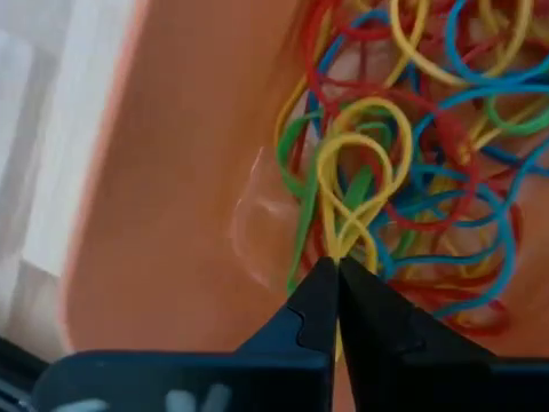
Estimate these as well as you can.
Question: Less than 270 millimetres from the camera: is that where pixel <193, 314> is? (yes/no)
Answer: Yes.

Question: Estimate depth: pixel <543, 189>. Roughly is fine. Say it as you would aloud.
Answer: One hundred twenty-three millimetres.

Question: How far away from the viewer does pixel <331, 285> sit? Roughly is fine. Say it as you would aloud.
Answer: Eighty-five millimetres.

